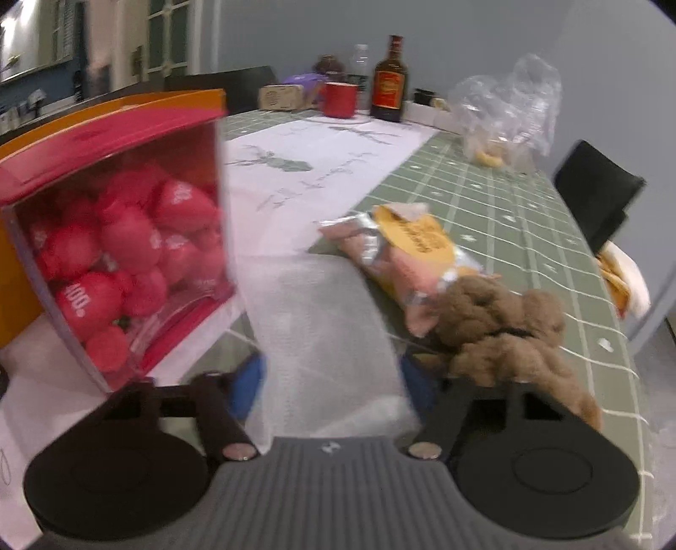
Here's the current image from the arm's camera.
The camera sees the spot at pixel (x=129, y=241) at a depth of 121 millimetres.
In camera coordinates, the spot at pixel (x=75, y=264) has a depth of 101 millimetres.
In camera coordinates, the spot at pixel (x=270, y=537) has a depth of 36 millimetres.
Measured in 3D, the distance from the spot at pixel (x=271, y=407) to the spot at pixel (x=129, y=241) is 102 millimetres.
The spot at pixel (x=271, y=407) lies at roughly 142 millimetres from the camera.
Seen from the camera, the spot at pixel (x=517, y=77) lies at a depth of 595 millimetres.
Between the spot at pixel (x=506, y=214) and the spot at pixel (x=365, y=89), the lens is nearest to the spot at pixel (x=506, y=214).
